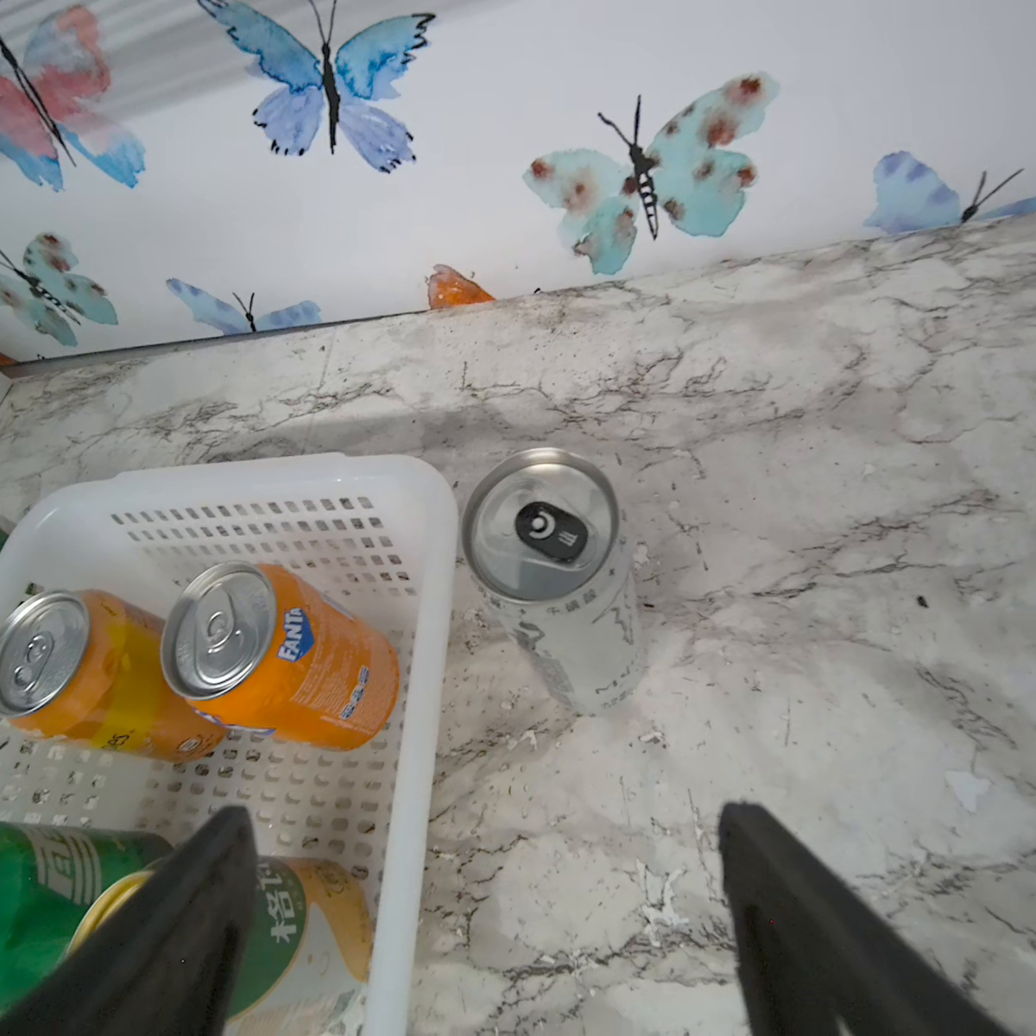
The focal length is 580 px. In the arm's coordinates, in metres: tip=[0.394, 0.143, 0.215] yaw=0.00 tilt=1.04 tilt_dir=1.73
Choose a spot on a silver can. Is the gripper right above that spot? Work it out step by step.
Silver can: at (546, 537)
Where the gripper would land: (597, 881)
Error right in the picture ≈ 0.007 m (measured parallel to the ground, though from here the point appears left of the landing spot)
Error up in the picture ≈ 0.087 m
Picture right, in the arm's axes = (cos(yaw), sin(yaw)) = (cos(0.00), sin(0.00)) = (1.000, 0.000)
Picture up, in the arm's axes = (-sin(yaw), cos(yaw)) = (0.000, 1.000)
Move = error right × picture right + error up × picture up = 0.007 × (1.000, 0.000) + 0.087 × (0.000, 1.000) = (0.007, 0.087) m
New position = tip + move = (0.394, 0.143) + (0.007, 0.087) = (0.401, 0.230) m
Distance to move = √(0.007² + 0.087²) = 0.087 m
Lined up (within 0.02 m)? 0.087 ≥ 0.02, so no
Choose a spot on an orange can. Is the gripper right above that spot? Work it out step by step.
Orange can: at (281, 666)
Where the gripper would land: (597, 881)
Error right in the picture ≈ -0.106 m
Error up in the picture ≈ 0.067 m
Picture right, in the arm's axes = (cos(yaw), sin(yaw)) = (cos(0.00), sin(0.00)) = (1.000, 0.000)
Picture up, in the arm's axes = (-sin(yaw), cos(yaw)) = (0.000, 1.000)
Move = error right × picture right + error up × picture up = -0.106 × (1.000, 0.000) + 0.067 × (0.000, 1.000) = (-0.106, 0.067) m
New position = tip + move = (0.394, 0.143) + (-0.106, 0.067) = (0.288, 0.210) m
Distance to move = √((-0.106)² + 0.067²) = 0.125 m
Lined up (within 0.02 m)? 0.125 ≥ 0.02, so no
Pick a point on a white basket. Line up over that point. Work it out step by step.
White basket: at (356, 520)
Where the gripper would land: (597, 881)
Error right in the picture ≈ -0.098 m
Error up in the picture ≈ 0.147 m
Picture right, in the arm's axes = (cos(yaw), sin(yaw)) = (cos(0.00), sin(0.00)) = (1.000, 0.000)
Picture up, in the arm's axes = (-sin(yaw), cos(yaw)) = (0.000, 1.000)
Move = error right × picture right + error up × picture up = -0.098 × (1.000, 0.000) + 0.147 × (0.000, 1.000) = (-0.098, 0.147) m
New position = tip + move = (0.394, 0.143) + (-0.098, 0.147) = (0.296, 0.290) m
Distance to move = √((-0.098)² + 0.147²) = 0.177 m
Lined up to begin with (within 0.02 m)? 0.177 ≥ 0.02, so no
